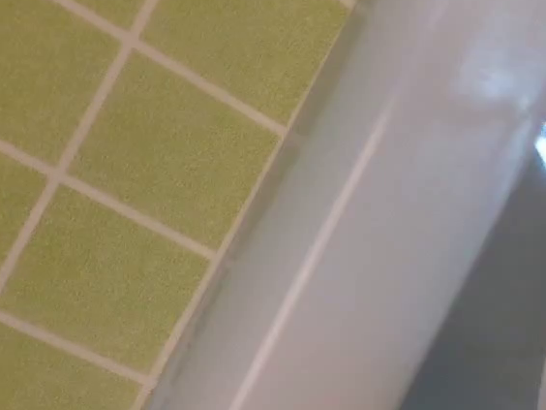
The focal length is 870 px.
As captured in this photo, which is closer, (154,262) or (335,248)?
(335,248)

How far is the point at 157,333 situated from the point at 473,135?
15.4 centimetres

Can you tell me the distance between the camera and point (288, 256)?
0.099 m

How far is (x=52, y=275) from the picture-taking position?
0.231 meters

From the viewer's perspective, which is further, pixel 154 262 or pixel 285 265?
pixel 154 262

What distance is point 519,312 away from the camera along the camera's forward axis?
24.8 cm

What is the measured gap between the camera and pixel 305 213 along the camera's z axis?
10.0cm

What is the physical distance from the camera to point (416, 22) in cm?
10.1

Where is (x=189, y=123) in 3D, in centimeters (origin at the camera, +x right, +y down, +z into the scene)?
(-2.2, -2.2, 23.6)

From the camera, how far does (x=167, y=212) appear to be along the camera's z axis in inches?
9.30

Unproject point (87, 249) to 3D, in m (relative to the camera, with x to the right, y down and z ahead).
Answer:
(-0.049, 0.012, 0.232)

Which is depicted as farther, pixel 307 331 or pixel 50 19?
pixel 50 19

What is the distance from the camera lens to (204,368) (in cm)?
10.2

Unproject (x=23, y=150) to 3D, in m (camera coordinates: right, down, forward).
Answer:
(-0.064, -0.014, 0.227)

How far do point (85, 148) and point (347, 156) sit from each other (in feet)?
0.470

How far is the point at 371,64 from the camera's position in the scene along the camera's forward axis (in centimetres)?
10.3

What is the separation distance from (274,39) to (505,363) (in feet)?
0.370

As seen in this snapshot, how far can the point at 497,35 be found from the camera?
3.98 inches
